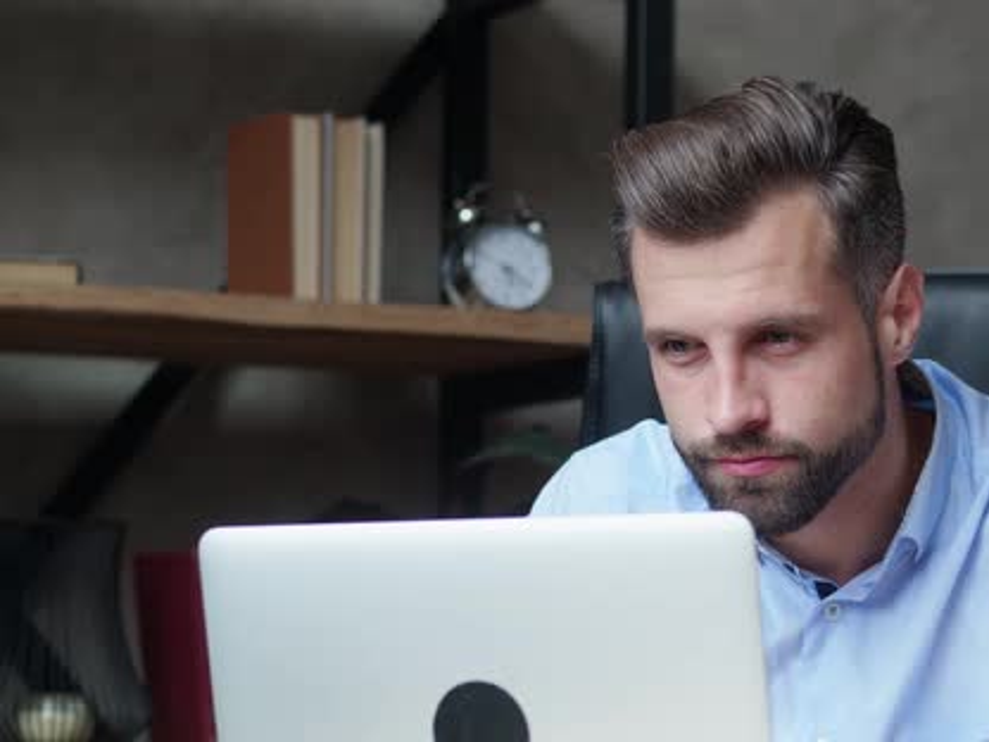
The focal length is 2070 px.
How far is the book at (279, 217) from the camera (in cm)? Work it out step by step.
Opposite edges: (274, 113), (273, 295)
Real size ≈ 20.0 cm
Apparent size = √((274 − 273)² + (295 − 113)²) = 182 px
Depth = focal length × real size ÷ apparent size = 2070 × 20.0 ÷ 182 = 227.5 cm
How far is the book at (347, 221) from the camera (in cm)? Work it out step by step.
Opposite edges: (350, 118), (350, 301)
Real size ≈ 20.3 cm
Apparent size = 301 − 118 = 183 px
Depth = focal length × real size ÷ apparent size = 2070 × 20.3 ÷ 183 = 229.6 cm
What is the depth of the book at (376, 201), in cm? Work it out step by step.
Opposite edges: (376, 122), (374, 302)
Real size ≈ 20.2 cm
Apparent size = √((376 − 374)² + (302 − 122)²) = 180 px
Depth = focal length × real size ÷ apparent size = 2070 × 20.2 ÷ 180 = 232.3 cm
